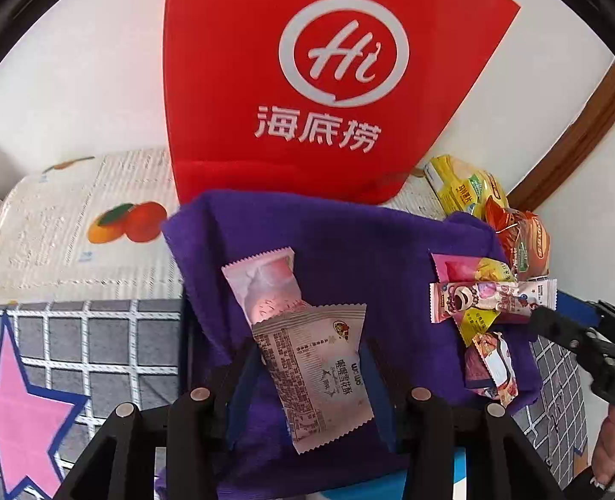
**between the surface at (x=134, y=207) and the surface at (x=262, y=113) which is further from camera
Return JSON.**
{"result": "surface at (x=134, y=207)"}

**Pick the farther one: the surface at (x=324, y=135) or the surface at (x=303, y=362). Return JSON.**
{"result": "surface at (x=324, y=135)"}

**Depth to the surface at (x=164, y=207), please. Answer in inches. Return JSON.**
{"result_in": 8.6}

